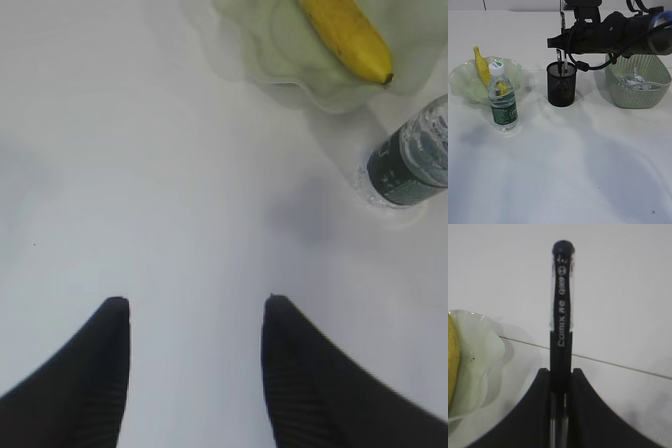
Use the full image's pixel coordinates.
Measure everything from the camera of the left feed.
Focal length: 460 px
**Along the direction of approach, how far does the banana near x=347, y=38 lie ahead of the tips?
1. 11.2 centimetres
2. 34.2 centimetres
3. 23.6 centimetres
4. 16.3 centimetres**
2

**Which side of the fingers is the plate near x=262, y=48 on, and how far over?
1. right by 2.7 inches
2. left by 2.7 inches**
1

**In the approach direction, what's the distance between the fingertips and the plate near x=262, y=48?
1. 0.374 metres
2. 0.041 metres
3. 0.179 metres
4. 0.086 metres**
1

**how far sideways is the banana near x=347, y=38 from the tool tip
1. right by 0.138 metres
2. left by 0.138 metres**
1

